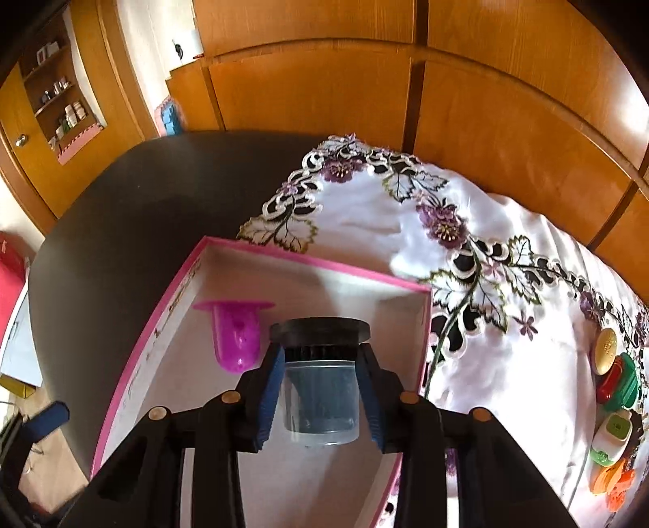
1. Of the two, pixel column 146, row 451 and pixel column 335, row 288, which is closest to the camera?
pixel column 146, row 451
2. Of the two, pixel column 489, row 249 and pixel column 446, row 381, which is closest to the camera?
pixel column 446, row 381
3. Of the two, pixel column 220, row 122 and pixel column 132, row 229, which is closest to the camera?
pixel column 132, row 229
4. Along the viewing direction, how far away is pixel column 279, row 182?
27.8 centimeters
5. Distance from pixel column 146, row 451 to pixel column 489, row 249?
28.3 centimeters
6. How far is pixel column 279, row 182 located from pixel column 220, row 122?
31.9 centimeters
